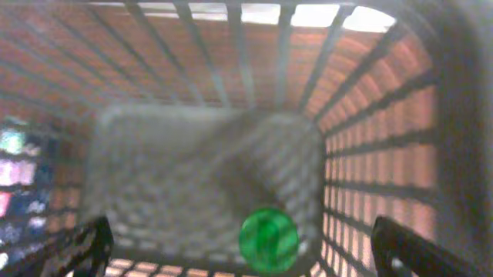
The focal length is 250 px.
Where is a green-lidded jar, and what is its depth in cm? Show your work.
Position in the image: (269, 238)
Edge pixels: (239, 240), (299, 240)
Span in the image = 299 - 239 = 60 px
True span ≈ 6.4 cm
Distance from the camera = focal length · true span / span in the image = 250 · 6.4 / 60 = 26.7 cm
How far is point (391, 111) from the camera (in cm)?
18.4
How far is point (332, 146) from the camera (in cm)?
31.8
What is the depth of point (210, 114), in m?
0.382
